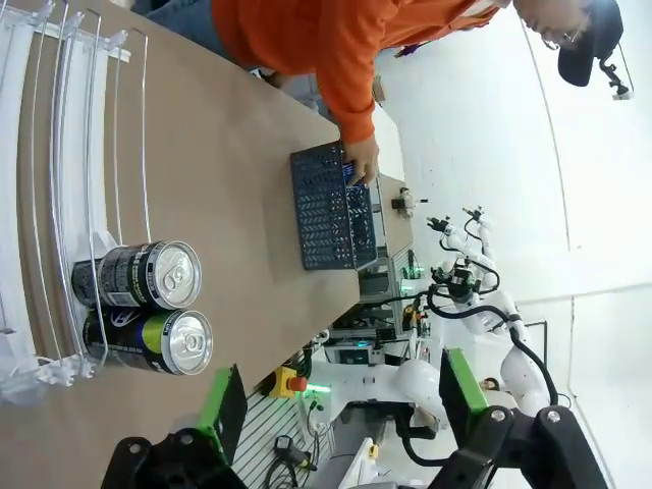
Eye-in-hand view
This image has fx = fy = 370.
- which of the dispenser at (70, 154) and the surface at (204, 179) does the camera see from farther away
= surface at (204, 179)
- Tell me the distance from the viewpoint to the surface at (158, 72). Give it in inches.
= 17.8
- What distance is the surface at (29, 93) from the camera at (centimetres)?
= 26.4
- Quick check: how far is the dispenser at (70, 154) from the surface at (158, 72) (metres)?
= 0.204
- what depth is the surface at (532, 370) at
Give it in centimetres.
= 93.4
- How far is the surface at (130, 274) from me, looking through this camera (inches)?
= 10.6
